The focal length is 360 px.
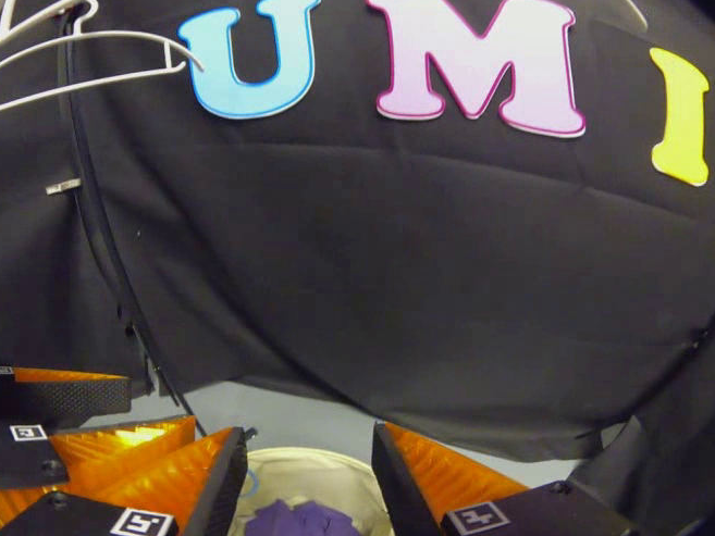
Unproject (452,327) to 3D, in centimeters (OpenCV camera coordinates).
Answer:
(17.3, 12.0, 60.3)

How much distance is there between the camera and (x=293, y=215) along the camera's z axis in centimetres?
57.3

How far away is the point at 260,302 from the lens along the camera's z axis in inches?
26.78

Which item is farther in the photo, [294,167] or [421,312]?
[421,312]

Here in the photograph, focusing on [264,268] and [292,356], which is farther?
[292,356]

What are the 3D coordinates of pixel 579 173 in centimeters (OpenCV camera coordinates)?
(34.1, -15.9, 43.1)

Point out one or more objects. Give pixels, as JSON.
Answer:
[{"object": "round cream laundry hamper", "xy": [309, 463]}, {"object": "thin black rack pole", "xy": [102, 234]}]

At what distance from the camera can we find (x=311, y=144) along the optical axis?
1.662 ft

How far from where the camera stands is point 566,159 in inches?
16.78

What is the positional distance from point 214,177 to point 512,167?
0.493m

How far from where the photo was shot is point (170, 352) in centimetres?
76.6

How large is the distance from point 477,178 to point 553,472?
0.787m

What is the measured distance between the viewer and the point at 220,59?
0.452m

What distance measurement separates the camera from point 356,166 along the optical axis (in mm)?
511

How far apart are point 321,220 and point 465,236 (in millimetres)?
234

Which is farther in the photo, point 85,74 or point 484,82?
point 85,74

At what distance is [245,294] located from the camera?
676 mm

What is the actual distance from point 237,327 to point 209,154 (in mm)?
445
